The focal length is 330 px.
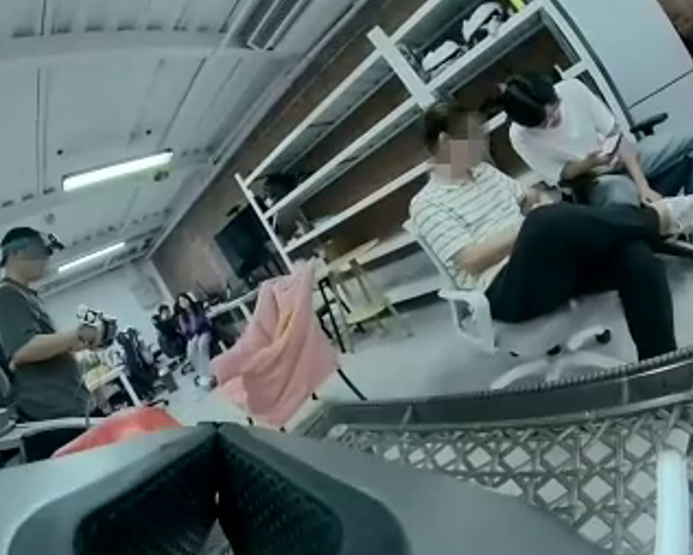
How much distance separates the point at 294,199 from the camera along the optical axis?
10.694 ft

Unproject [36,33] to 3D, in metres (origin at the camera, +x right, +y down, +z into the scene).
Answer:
(-1.669, -1.493, 1.061)

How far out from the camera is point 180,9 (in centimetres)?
172.8

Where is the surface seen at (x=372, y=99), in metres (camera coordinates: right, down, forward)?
(0.317, -1.603, 2.913)

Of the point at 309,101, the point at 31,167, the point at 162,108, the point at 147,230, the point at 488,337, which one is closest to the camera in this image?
the point at 488,337

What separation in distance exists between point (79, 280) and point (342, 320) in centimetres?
406.7

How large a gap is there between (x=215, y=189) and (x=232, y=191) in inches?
15.33

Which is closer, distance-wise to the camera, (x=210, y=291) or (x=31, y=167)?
(x=31, y=167)

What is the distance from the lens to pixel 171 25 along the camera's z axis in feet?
5.918

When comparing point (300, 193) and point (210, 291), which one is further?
point (210, 291)

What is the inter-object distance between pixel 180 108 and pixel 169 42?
1.089 meters

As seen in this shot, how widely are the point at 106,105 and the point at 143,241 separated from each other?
284.1 cm

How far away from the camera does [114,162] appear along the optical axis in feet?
7.850

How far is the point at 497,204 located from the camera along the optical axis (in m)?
1.243

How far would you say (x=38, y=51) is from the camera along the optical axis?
42.20 inches

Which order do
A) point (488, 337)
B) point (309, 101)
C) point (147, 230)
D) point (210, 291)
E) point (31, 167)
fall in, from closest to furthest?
point (488, 337) < point (31, 167) < point (309, 101) < point (147, 230) < point (210, 291)

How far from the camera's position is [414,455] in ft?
1.324

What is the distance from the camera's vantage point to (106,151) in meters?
2.597

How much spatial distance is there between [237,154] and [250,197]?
1.033 metres

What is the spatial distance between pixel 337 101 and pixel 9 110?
256.0 centimetres

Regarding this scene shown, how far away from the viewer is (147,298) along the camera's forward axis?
15.184ft

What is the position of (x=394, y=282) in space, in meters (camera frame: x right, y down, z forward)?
(0.501, 0.057, 3.620)

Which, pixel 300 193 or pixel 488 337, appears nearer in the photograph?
pixel 488 337
